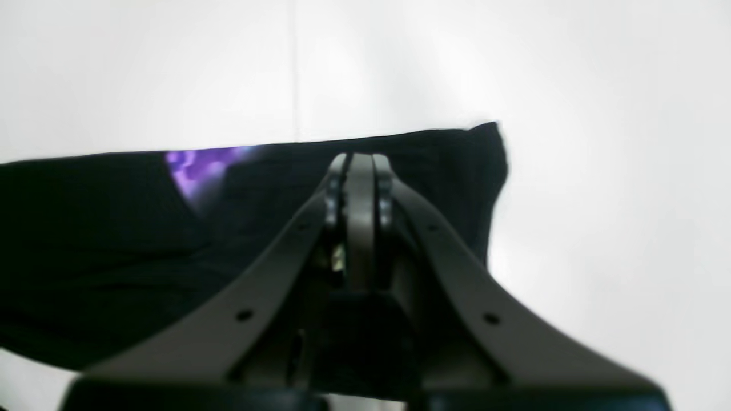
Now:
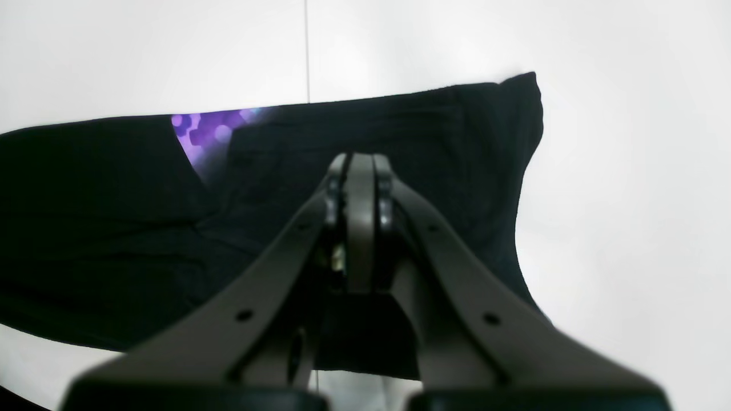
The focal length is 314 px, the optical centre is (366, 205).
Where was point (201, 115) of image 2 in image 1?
[196, 152]
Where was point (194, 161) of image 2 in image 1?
[189, 194]
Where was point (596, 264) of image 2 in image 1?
[565, 285]
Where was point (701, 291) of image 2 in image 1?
[660, 310]
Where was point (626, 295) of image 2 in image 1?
[592, 314]
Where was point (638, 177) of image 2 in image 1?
[599, 206]
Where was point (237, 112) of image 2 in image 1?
[231, 149]
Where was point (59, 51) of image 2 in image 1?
[57, 84]
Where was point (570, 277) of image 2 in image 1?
[541, 298]
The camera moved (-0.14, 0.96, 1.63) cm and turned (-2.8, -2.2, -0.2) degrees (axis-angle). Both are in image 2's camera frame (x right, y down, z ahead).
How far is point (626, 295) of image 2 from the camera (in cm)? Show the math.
Same point in image 1: (592, 314)
Lens distortion: small
Without the rotation = (592, 314) rotated by (2.8, 2.2, 0.2) degrees = (607, 301)
Shift in x = 607 - 626 = -19 px
Pixels from centre = 607 - 366 = 241 px
Depth = (focal length · move right - pixels from centre · move ahead) / shift = (314 · (-0.14) - 241 · 1.63) / (-19) = (-43.96 - 392.83) / (-19) = -436.79 / (-19) = 23.0 cm
